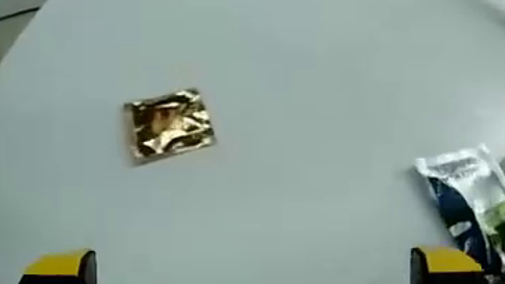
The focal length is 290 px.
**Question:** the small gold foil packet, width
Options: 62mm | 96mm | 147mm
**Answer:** 62mm

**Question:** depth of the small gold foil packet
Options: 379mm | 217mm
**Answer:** 217mm

